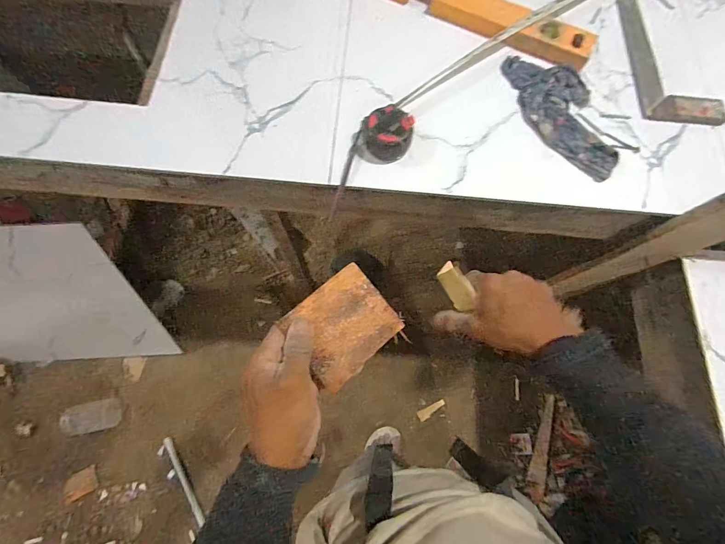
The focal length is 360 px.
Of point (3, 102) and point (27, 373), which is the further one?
point (27, 373)

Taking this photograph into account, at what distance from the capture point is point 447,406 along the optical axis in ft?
4.11

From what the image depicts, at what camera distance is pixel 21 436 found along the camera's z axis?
1.19m

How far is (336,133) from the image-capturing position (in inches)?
21.49

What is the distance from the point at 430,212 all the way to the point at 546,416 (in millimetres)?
835

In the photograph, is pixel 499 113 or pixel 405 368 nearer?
pixel 499 113

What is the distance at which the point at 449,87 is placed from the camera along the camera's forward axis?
0.58m

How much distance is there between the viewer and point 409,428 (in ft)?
4.11

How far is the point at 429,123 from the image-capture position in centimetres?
56.5

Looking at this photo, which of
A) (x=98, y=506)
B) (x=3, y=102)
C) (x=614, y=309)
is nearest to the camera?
(x=3, y=102)

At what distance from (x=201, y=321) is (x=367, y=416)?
0.70m

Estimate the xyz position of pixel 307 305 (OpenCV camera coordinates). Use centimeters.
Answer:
(-5.3, 3.2, 35.4)

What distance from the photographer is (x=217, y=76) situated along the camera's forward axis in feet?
1.87

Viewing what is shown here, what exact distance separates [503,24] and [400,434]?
3.821 feet

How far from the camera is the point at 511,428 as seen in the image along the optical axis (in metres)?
1.24

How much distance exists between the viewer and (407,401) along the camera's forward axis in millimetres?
1279

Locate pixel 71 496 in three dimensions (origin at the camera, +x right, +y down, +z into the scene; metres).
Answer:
(-0.903, 0.696, 1.128)

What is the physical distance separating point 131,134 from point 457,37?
529 mm

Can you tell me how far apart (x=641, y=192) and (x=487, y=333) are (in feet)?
1.16

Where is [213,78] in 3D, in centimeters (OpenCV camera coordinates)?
(-23.2, -30.1, 56.6)

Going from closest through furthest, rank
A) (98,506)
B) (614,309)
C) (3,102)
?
(3,102), (614,309), (98,506)

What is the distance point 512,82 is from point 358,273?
0.45m
